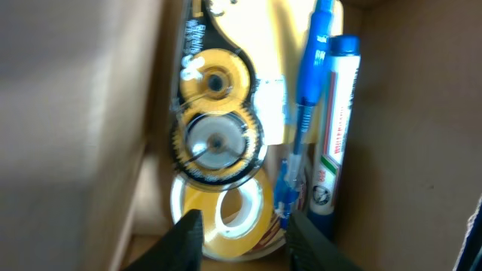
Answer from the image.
Query: Sweeping across the picture rightward, which of the yellow correction-tape dispenser at (215,113) or the blue-capped glue stick at (337,135) gets touched last?
Result: the blue-capped glue stick
Query: Sliding the yellow correction-tape dispenser at (215,113) straight sideways in the image until it meets the blue-capped glue stick at (337,135), which direction would it travel: left or right?
Result: right
